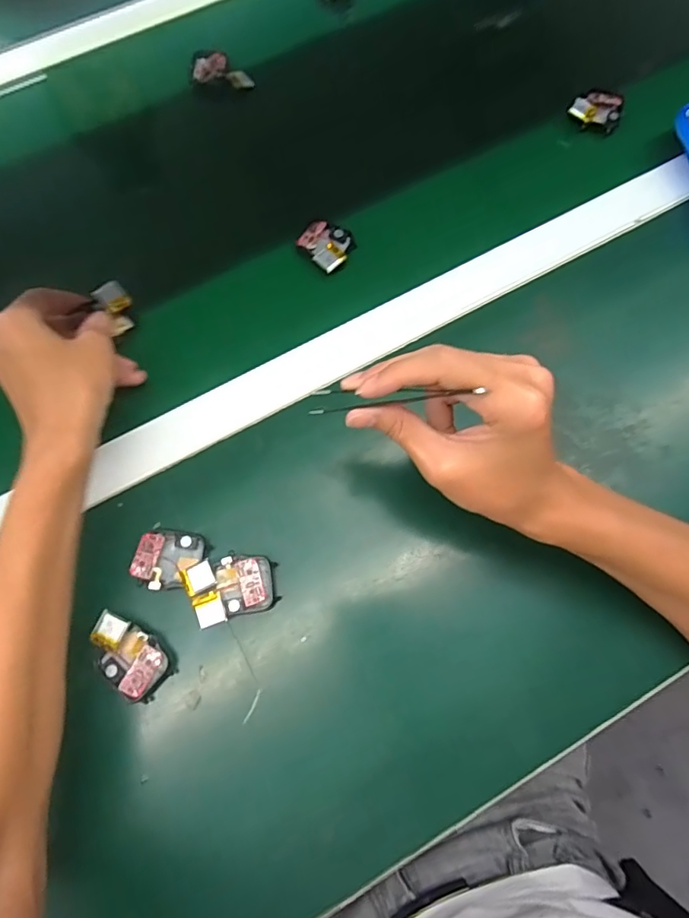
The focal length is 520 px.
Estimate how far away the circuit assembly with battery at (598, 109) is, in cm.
49.0
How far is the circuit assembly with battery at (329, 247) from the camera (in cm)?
44.2
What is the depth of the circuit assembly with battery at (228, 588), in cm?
35.6
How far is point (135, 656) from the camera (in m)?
0.330
